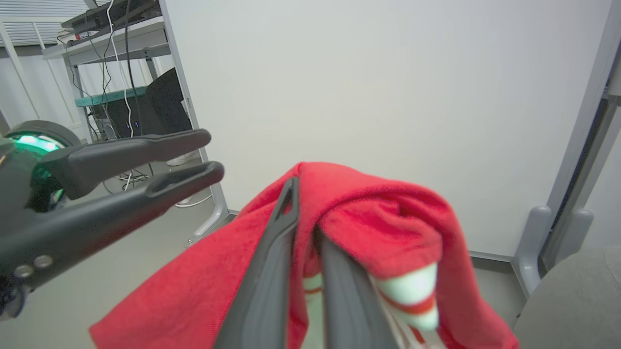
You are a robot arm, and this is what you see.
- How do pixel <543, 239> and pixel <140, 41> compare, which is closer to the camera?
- pixel <543, 239>
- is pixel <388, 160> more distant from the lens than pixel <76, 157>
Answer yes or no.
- yes
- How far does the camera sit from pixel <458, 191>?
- 579 mm
